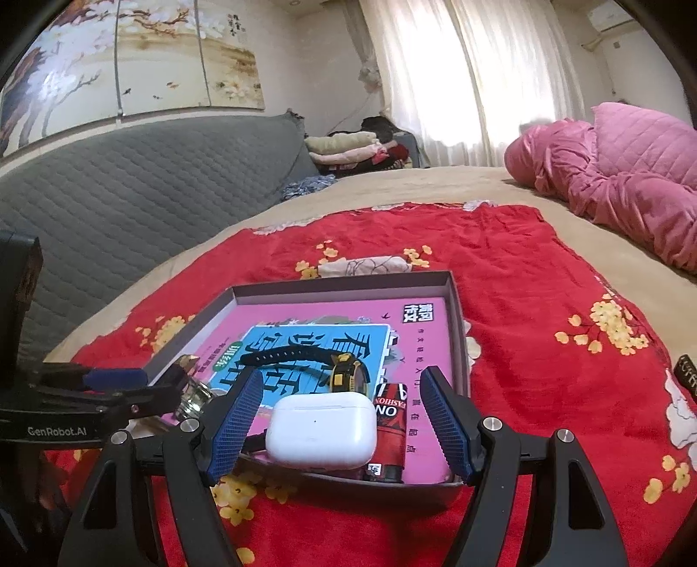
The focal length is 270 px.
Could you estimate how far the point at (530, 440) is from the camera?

6.5 cm

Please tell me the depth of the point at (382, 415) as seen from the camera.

16.1 cm

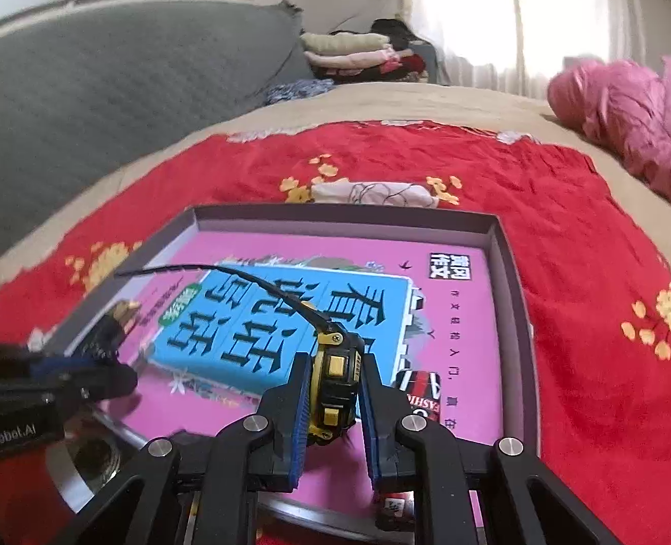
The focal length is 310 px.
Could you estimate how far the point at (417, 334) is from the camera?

18.0 cm

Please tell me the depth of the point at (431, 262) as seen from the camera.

23.3 cm

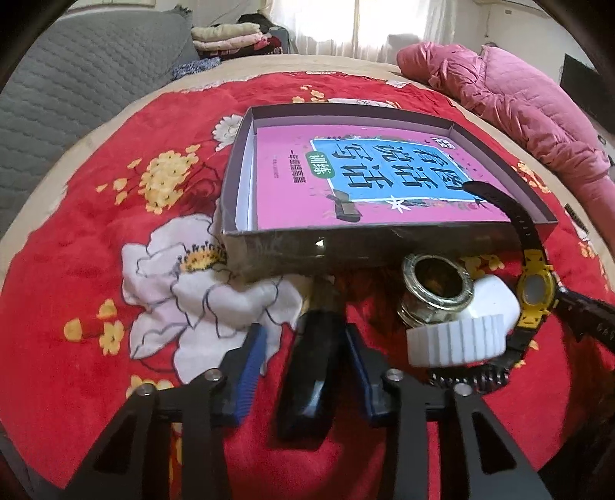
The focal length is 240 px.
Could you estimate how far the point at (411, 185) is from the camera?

18.0 cm

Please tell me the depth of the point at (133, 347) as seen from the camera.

9.6 cm

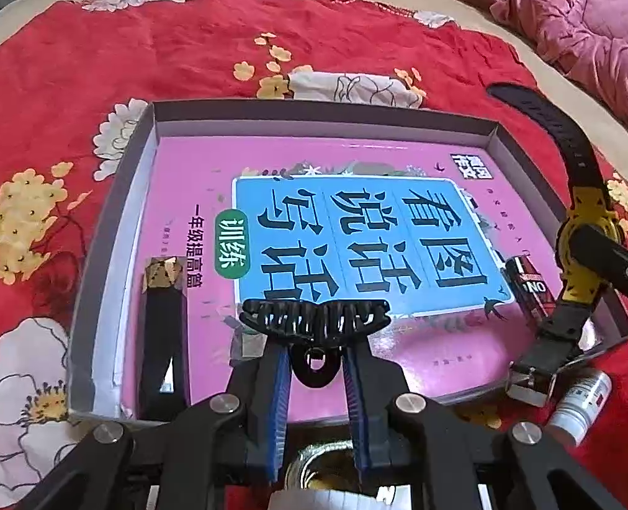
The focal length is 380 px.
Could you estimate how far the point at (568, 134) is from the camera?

14.5 cm

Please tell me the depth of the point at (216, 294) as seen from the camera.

19.4 cm

